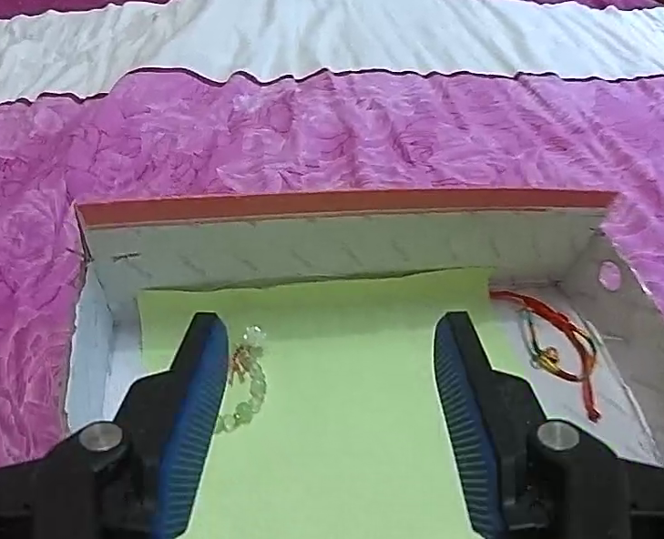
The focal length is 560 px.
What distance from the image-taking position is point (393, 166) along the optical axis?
39.6 cm

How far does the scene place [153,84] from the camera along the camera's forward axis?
44.1 centimetres

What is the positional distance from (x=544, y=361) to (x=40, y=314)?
0.27 meters

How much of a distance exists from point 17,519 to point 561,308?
31.4 cm

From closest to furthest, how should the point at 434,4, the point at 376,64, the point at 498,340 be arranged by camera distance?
the point at 498,340, the point at 376,64, the point at 434,4

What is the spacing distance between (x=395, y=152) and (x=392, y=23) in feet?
1.00

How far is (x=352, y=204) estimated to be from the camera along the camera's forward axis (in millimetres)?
248

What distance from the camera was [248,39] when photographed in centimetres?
53.8

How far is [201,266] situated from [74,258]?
3.72 inches

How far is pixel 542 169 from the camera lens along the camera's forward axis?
16.08 inches

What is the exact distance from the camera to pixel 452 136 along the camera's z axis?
433 millimetres

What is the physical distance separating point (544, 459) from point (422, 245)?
0.689 feet

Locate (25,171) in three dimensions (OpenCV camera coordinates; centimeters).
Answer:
(-21.5, -6.3, 34.6)

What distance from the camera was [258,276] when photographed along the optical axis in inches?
11.09

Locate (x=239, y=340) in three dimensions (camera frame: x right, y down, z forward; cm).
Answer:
(-4.6, 3.6, 27.9)

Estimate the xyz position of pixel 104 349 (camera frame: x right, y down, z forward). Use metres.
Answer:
(-0.112, 0.042, 0.259)

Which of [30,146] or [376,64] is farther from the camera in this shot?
[376,64]

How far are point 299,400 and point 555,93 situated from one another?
0.44 m

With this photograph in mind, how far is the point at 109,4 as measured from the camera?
640mm

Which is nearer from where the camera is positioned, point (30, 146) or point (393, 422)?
point (393, 422)

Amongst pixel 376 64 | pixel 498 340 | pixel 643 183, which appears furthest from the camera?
pixel 376 64

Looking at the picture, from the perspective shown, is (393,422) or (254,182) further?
(254,182)

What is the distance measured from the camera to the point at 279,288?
11.20 inches
